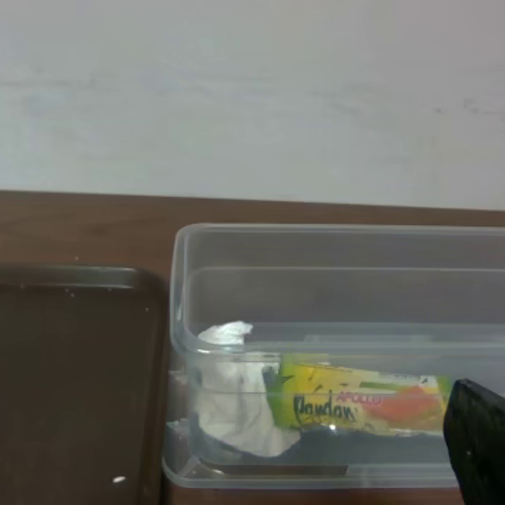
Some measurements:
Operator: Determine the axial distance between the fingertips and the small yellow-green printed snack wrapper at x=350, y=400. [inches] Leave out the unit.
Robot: 6.4
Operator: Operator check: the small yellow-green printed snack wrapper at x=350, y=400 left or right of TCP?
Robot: right
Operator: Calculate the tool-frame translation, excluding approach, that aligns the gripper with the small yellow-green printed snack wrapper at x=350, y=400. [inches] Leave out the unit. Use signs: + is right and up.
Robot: (3.6, -5.5)
